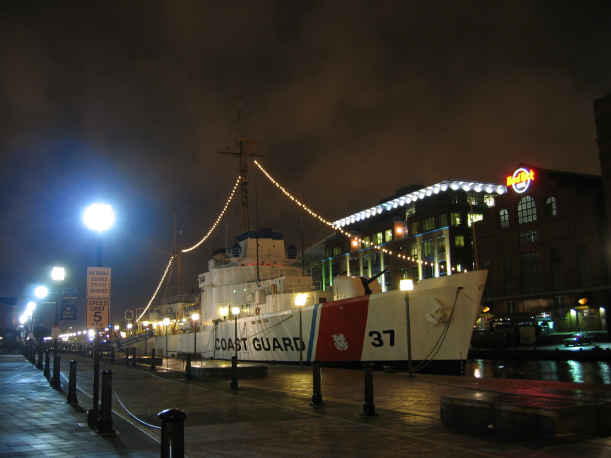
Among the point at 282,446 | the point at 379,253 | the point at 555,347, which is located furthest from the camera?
the point at 379,253

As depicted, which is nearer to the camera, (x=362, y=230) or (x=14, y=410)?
(x=14, y=410)

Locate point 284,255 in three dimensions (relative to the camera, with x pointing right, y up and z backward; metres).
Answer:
(-1.42, -1.78, -36.31)

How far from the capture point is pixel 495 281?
54.3 metres

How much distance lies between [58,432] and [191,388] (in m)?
6.55

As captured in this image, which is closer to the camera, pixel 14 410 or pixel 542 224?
pixel 14 410

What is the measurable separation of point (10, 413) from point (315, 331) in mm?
14822

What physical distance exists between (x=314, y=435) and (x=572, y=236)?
45.0 meters

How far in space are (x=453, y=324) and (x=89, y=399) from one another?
37.2ft

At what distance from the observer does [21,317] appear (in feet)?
236

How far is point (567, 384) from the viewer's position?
11234 millimetres

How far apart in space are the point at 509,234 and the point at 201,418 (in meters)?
49.1

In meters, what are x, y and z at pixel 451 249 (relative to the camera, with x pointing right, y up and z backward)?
(16.34, -2.31, -60.62)

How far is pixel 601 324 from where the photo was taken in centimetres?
4334

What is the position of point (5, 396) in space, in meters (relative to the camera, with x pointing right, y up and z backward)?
(-7.12, -3.99, -12.85)

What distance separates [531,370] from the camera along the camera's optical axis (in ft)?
75.5

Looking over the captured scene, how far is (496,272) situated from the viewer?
54.2m

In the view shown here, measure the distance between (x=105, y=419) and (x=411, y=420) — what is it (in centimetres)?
472

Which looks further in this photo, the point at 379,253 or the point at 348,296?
the point at 379,253

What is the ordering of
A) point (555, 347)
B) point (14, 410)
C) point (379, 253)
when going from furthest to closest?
point (379, 253), point (555, 347), point (14, 410)

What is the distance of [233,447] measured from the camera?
22.4ft

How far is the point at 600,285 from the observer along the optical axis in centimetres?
4344

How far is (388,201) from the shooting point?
242 ft
